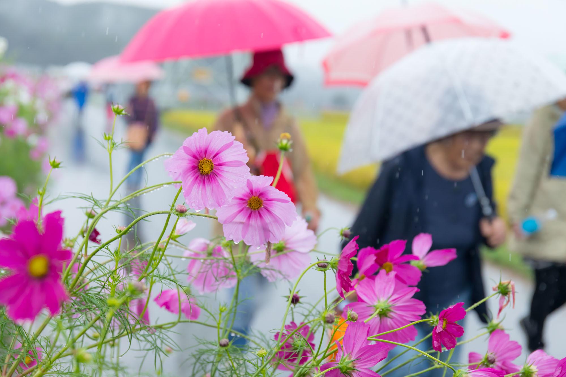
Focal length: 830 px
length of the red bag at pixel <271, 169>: 0.29 meters
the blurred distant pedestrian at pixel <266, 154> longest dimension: 1.59 meters
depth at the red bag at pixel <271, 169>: 4.06 meters
